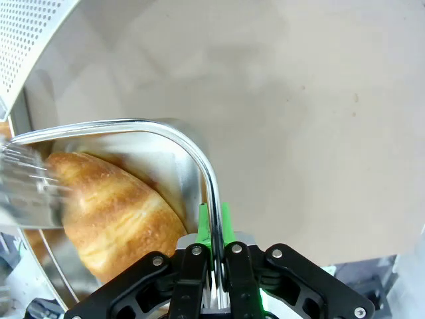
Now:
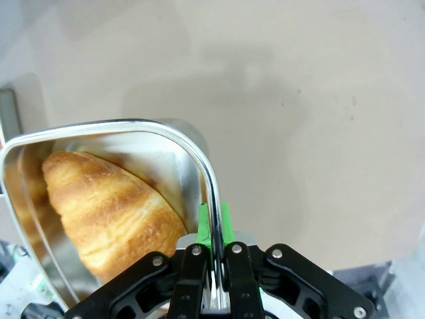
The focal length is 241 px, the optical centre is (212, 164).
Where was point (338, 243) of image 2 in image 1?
[341, 237]
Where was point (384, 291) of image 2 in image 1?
[387, 290]
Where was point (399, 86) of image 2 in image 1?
[399, 85]
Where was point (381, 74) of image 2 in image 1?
[382, 73]
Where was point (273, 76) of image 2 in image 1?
[278, 74]
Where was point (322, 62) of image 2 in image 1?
[325, 61]
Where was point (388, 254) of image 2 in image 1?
[389, 249]
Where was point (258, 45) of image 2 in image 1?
[264, 45]
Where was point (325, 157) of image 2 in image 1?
[328, 152]
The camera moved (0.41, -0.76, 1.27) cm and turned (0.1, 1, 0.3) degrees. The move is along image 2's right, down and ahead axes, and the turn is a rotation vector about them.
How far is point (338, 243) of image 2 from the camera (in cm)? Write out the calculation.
In image 1: (341, 237)
Lens distortion: too large to triangulate
Depth ≈ 34.8 cm
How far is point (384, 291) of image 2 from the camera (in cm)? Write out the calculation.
In image 1: (387, 290)
Lens distortion: too large to triangulate
Depth ≈ 101.1 cm
